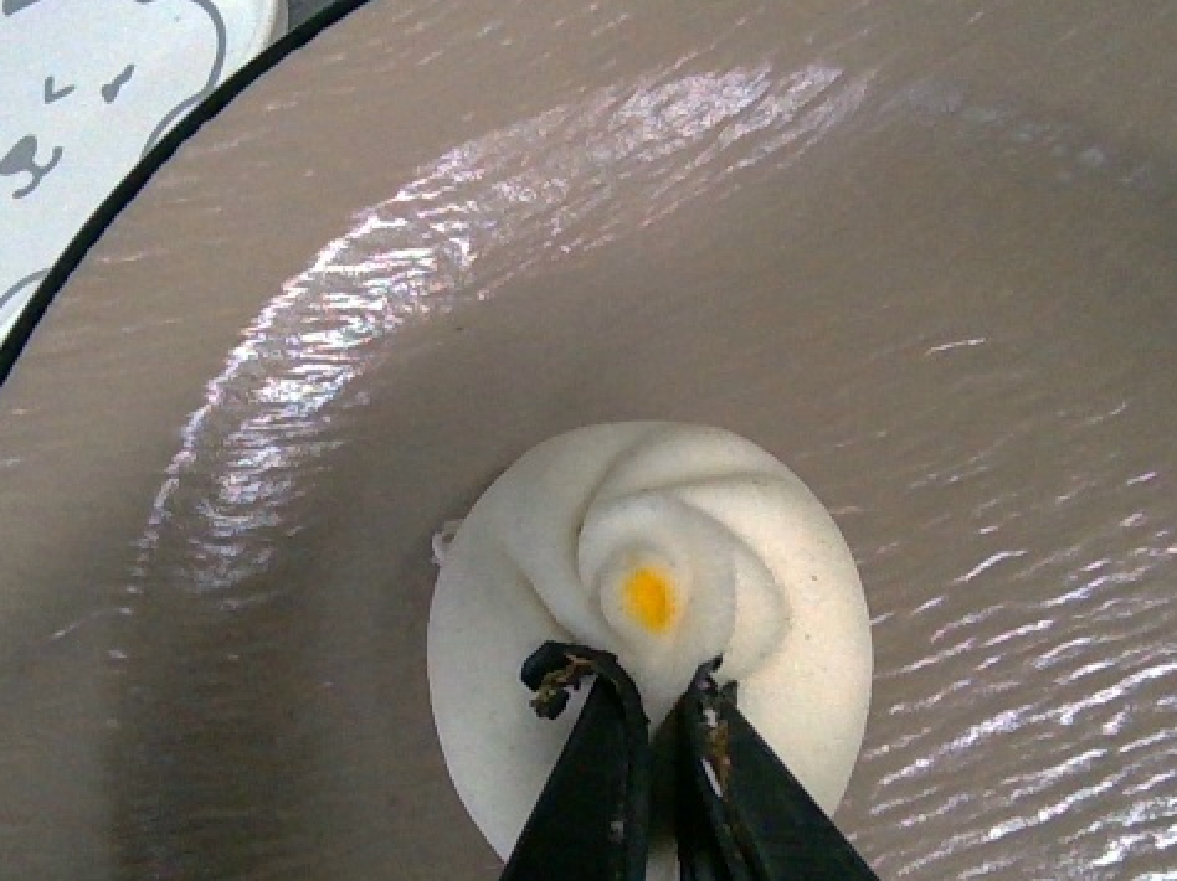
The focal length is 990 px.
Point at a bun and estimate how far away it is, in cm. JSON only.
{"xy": [756, 564], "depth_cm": 10.5}
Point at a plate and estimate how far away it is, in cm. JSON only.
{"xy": [261, 639], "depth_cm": 14.9}
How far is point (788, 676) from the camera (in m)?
0.103
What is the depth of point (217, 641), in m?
0.148
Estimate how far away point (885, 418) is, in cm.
13.7
